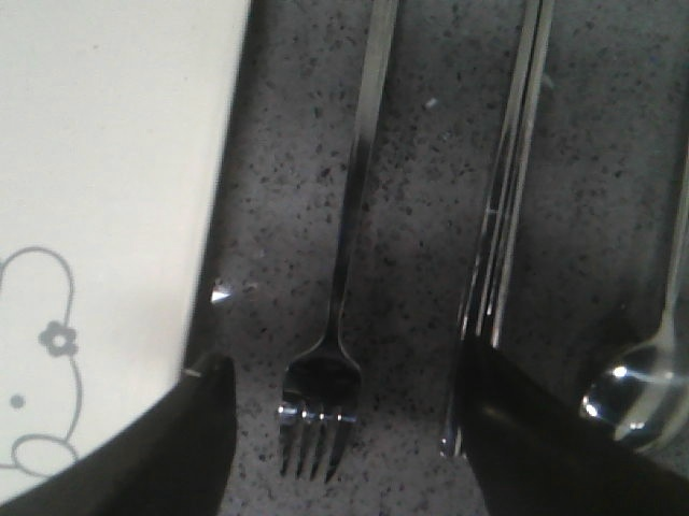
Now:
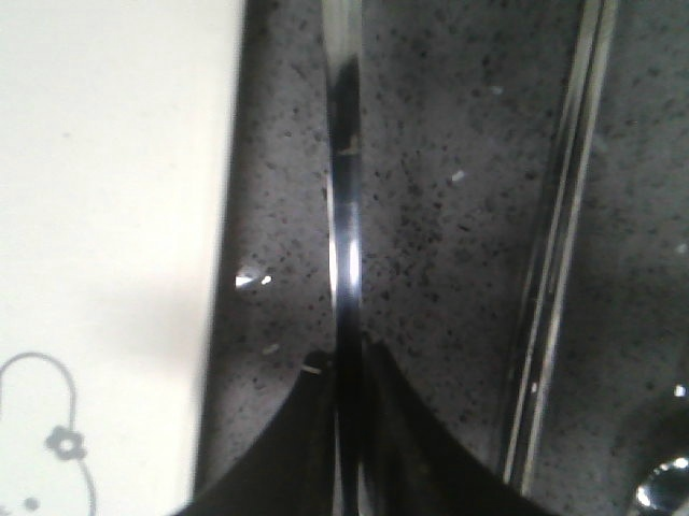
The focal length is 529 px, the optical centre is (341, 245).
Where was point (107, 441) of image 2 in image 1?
[100, 337]
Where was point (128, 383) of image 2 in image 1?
[125, 281]
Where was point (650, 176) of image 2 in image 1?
[595, 113]
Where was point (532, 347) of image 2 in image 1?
[494, 261]
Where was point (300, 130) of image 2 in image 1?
[297, 55]
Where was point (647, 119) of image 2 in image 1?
[592, 64]
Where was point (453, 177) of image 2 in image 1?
[430, 105]
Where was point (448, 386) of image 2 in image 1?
[420, 295]
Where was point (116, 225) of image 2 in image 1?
[124, 130]
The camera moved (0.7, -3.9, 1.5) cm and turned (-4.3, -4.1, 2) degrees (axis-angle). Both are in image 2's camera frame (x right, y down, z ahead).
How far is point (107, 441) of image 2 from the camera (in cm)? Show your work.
Match in image 1: (100, 337)
Lens distortion: small
Without the rotation = (100, 337) rotated by (4.3, 4.1, -2) degrees = (149, 302)
Disparity in y = 302 - 441 = -139 px
Pixels from centre = 302 - 245 = 57 px
Depth = (focal length * move down - pixels from centre * move ahead) / disparity = (529 * (-3.9) - 57 * 1.5) / (-139) = (-2063.1 - 85.5) / (-139) = -2148.6 / (-139) = 15.5 cm
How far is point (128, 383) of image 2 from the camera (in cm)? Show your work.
Match in image 1: (125, 281)
Lens distortion: small
Without the rotation = (125, 281) rotated by (4.3, 4.1, -2) degrees = (169, 247)
Disparity in y = 247 - 383 = -136 px
Pixels from centre = 247 - 245 = 2 px
Depth = (focal length * move down - pixels from centre * move ahead) / disparity = (529 * (-3.9) - 2 * 1.5) / (-136) = (-2063.1 - 3) / (-136) = -2066.1 / (-136) = 15.2 cm
